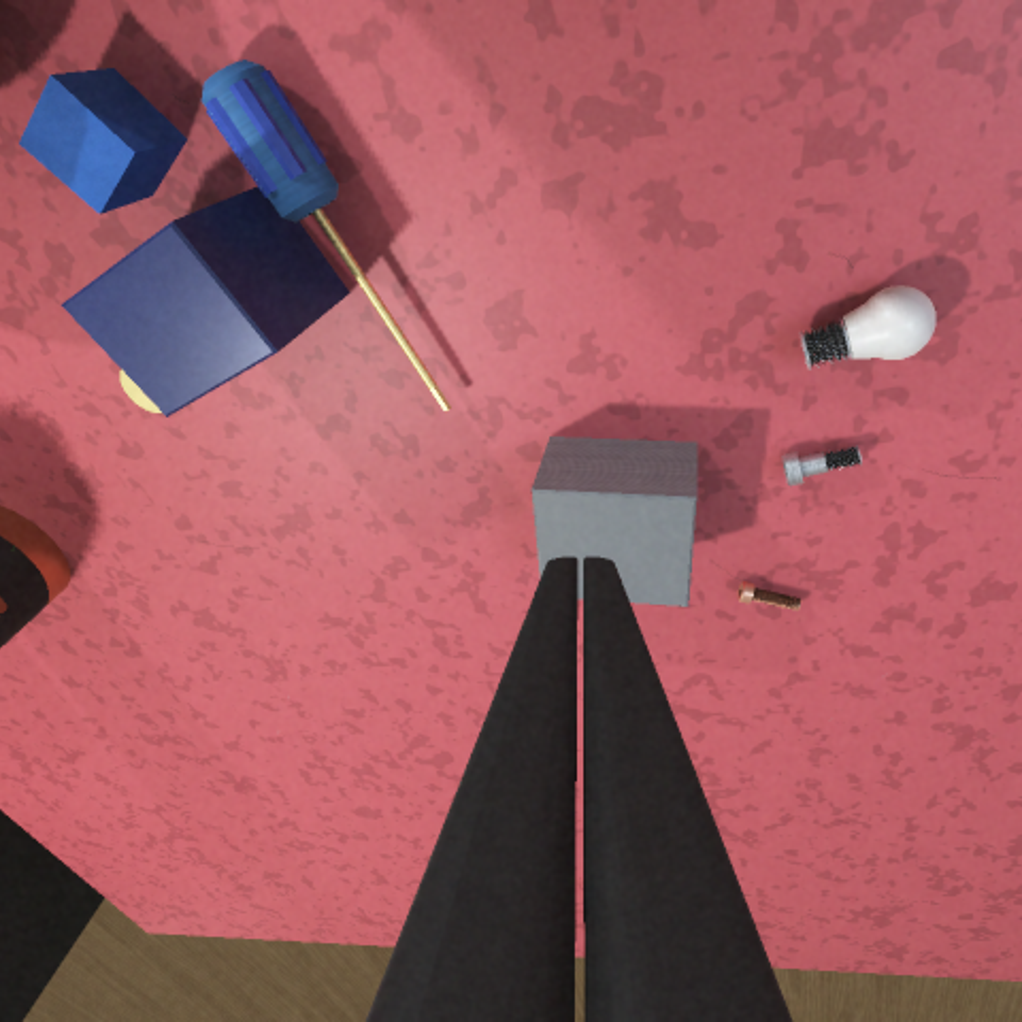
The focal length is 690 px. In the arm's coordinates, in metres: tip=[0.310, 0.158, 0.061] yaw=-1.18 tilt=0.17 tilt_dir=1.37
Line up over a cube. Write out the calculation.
Cube: at (101, 139)
Going straight down, the gripper lands at: (646, 260)
Error right in the image ≈ -0.162 m
Error up in the image ≈ 0.034 m
Image right, in the arm's axes = (cos(yaw), sin(yaw)) = (cos(-1.18), sin(-1.18)) = (0.381, -0.925)
Image up, in the arm's axes = (-sin(yaw), cos(yaw)) = (0.925, 0.381)
Move = error right × image right + error up × image up = -0.162 × (0.381, -0.925) + 0.034 × (0.925, 0.381) = (-0.030, 0.163) m
New position = tip + move = (0.310, 0.158) + (-0.030, 0.163) = (0.280, 0.321) m
Distance to move = √((-0.030)² + 0.163²) = 0.166 m
Lined up already (within 0.02 m)? 0.166 ≥ 0.02, so no
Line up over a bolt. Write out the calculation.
Bolt: at (818, 463)
Going straight down, the gripper lands at: (646, 260)
Error right in the image ≈ 0.068 m
Error up in the image ≈ -0.067 m
Image right, in the arm's axes = (cos(yaw), sin(yaw)) = (cos(-1.18), sin(-1.18)) = (0.381, -0.925)
Image up, in the arm's axes = (-sin(yaw), cos(yaw)) = (0.925, 0.381)
Move = error right × image right + error up × image up = 0.068 × (0.381, -0.925) + (-0.067) × (0.925, 0.381) = (-0.036, -0.088) m
New position = tip + move = (0.310, 0.158) + (-0.036, -0.088) = (0.274, 0.070) m
Distance to move = √((-0.036)² + (-0.088)²) = 0.095 m
Lined up already (within 0.02 m)? 0.095 ≥ 0.02, so no
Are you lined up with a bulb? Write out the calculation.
Bulb: at (876, 328)
Going straight down, the gripper lands at: (646, 260)
Error right in the image ≈ 0.072 m
Error up in the image ≈ -0.011 m
Image right, in the arm's axes = (cos(yaw), sin(yaw)) = (cos(-1.18), sin(-1.18)) = (0.381, -0.925)
Image up, in the arm's axes = (-sin(yaw), cos(yaw)) = (0.925, 0.381)
Move = error right × image right + error up × image up = 0.072 × (0.381, -0.925) + (-0.011) × (0.925, 0.381) = (0.017, -0.071) m
New position = tip + move = (0.310, 0.158) + (0.017, -0.071) = (0.327, 0.087) m
Distance to move = √(0.017² + (-0.071)²) = 0.073 m
Lined up (within 0.02 m)? 0.073 ≥ 0.02, so no
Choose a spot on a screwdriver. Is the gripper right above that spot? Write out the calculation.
Screwdriver: at (288, 167)
Going straight down, the gripper lands at: (646, 260)
Error right in the image ≈ -0.108 m
Error up in the image ≈ 0.028 m
Image right, in the arm's axes = (cos(yaw), sin(yaw)) = (cos(-1.18), sin(-1.18)) = (0.381, -0.925)
Image up, in the arm's axes = (-sin(yaw), cos(yaw)) = (0.925, 0.381)
Move = error right × image right + error up × image up = -0.108 × (0.381, -0.925) + 0.028 × (0.925, 0.381) = (-0.015, 0.111) m
New position = tip + move = (0.310, 0.158) + (-0.015, 0.111) = (0.295, 0.269) m
Distance to move = √((-0.015)² + 0.111²) = 0.112 m
Lined up (within 0.02 m)? 0.112 ≥ 0.02, so no
